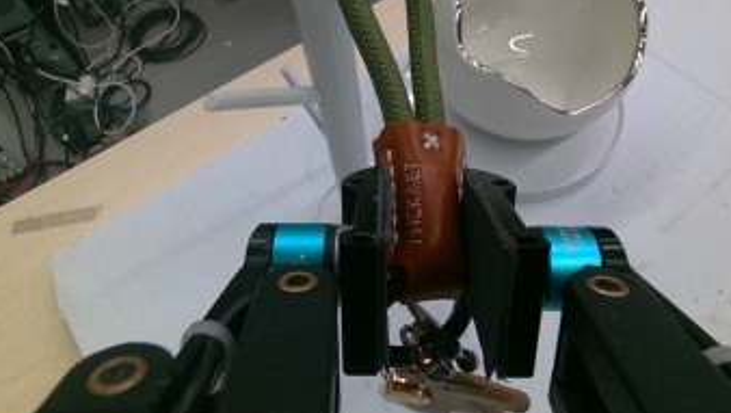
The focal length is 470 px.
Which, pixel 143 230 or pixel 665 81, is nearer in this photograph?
pixel 143 230

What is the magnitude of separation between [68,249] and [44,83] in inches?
47.18

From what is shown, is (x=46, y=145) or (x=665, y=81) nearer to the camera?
(x=665, y=81)

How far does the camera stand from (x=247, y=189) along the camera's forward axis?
346mm

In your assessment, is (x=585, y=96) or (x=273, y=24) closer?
(x=585, y=96)

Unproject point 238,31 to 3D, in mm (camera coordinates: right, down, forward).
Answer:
(-375, -522, 1384)

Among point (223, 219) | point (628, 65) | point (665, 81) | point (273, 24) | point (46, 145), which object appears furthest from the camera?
point (273, 24)

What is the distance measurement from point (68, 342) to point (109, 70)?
1224 mm

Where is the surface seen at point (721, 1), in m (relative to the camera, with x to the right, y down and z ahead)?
(0.316, -0.183, 0.397)

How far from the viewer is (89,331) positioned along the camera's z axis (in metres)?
0.31

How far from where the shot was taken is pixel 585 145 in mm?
323

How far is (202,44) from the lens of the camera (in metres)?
1.37

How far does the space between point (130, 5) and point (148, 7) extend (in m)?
0.06

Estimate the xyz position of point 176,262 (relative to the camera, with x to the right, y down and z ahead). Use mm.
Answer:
(-128, 38, 324)

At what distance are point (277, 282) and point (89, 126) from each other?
1367 millimetres

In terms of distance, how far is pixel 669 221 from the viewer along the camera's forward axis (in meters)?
0.30

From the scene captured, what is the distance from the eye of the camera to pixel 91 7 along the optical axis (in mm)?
1381

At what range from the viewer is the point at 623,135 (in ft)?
1.11

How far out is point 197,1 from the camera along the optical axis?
146.5cm

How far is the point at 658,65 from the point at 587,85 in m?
0.11

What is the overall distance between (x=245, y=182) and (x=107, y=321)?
0.415 feet

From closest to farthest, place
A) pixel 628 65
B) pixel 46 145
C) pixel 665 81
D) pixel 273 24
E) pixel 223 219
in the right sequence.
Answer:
pixel 628 65 → pixel 223 219 → pixel 665 81 → pixel 46 145 → pixel 273 24

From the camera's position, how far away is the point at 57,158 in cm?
120.7
